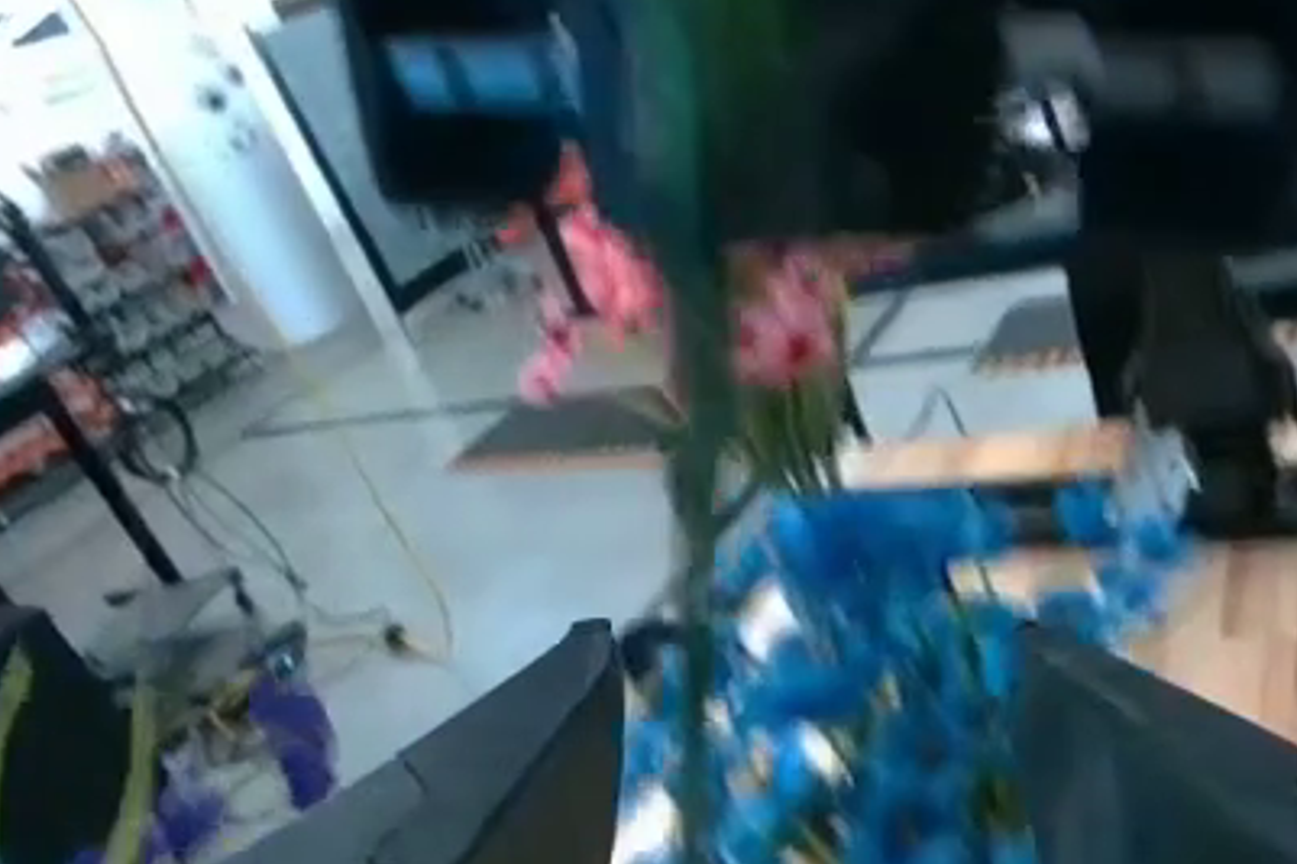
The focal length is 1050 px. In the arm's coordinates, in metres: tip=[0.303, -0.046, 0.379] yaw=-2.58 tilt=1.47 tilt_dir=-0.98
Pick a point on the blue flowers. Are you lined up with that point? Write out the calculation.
Blue flowers: at (926, 671)
Going straight down, the gripper lands: below the picture
Gap right in the picture ≈ 0.013 m
Gap up in the picture ≈ 0.133 m
Picture right, in the arm's axes = (cos(yaw), sin(yaw)) = (cos(-2.58), sin(-2.58)) = (-0.846, -0.533)
Picture up, in the arm's axes = (-sin(yaw), cos(yaw)) = (0.533, -0.846)
Move = gap right · picture right + gap up · picture up = 0.013 · (-0.846, -0.533) + 0.133 · (0.533, -0.846) = (0.060, -0.119) m
New position = tip + move = (0.303, -0.046) + (0.060, -0.119) = (0.363, -0.165) m
Length of the move = √(0.060² + (-0.119)²) = 0.133 m
Lined up (within 0.02 m)? 0.133 ≥ 0.02, so no
